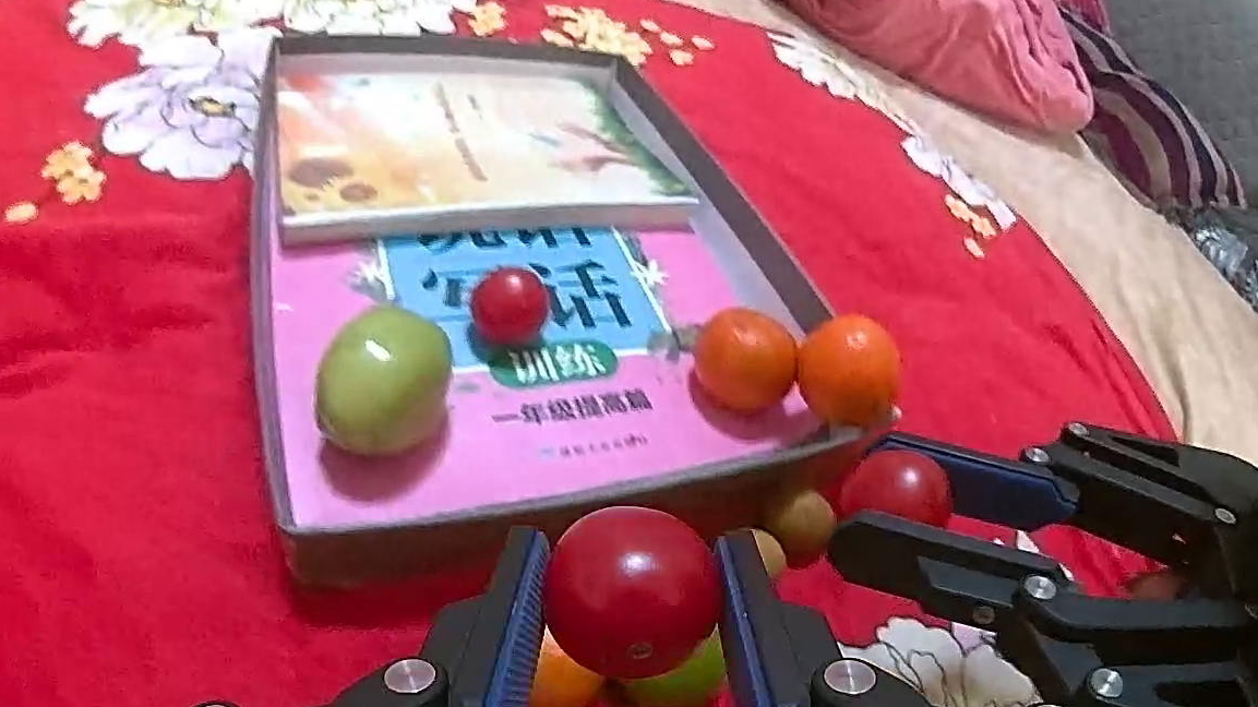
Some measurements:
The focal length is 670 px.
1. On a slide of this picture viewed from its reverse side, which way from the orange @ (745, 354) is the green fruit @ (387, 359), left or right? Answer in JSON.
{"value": "right"}
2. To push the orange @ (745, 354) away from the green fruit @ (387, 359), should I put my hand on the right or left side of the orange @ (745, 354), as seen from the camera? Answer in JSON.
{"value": "left"}
